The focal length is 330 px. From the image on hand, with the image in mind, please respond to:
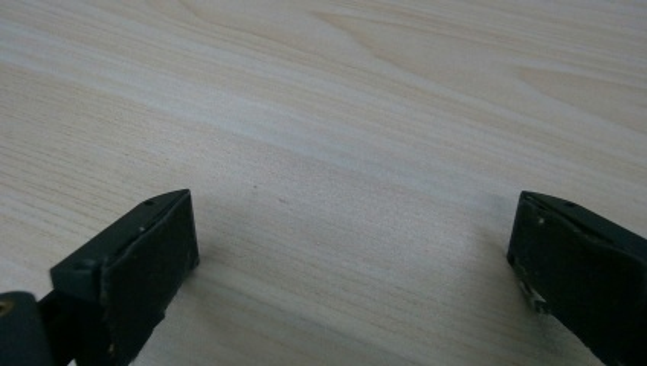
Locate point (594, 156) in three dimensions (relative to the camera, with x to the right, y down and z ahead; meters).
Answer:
(0.094, -0.009, 0.114)

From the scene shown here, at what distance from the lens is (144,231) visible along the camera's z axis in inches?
2.57

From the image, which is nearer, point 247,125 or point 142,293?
point 142,293

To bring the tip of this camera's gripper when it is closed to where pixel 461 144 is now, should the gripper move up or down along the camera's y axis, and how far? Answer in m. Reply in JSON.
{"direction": "up", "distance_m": 0.020}

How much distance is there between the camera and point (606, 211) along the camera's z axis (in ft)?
0.345

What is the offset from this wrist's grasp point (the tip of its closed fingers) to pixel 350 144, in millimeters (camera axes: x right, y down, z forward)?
(1, -20, 4)

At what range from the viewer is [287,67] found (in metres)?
0.132

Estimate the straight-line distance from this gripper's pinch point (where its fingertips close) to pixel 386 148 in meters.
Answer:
0.023

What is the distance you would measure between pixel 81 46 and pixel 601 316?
19.0 centimetres

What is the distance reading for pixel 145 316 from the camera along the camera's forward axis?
0.065m

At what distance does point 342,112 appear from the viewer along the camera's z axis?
0.122 metres

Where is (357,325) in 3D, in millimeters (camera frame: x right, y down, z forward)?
(10, 39, 90)

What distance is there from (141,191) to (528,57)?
15.6 centimetres

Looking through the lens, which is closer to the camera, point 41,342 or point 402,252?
point 41,342

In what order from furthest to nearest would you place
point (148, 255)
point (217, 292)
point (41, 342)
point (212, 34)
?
point (212, 34) > point (217, 292) > point (148, 255) > point (41, 342)

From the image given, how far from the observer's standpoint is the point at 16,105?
4.88 inches

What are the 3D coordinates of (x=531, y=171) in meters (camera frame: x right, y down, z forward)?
(0.071, -0.004, 0.111)

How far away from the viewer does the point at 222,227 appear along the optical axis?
102mm

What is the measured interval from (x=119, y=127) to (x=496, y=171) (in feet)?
0.437

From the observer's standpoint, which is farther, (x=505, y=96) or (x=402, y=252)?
(x=505, y=96)

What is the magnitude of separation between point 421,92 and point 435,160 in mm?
31

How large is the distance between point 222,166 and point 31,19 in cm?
12.1

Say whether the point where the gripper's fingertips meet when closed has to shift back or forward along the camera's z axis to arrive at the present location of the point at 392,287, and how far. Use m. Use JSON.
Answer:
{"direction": "back", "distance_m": 0.018}

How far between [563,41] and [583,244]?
0.115 metres

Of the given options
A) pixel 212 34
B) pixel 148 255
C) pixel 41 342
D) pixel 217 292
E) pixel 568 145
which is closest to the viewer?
pixel 41 342

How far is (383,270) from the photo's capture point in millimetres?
97

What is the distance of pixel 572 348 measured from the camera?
0.288ft
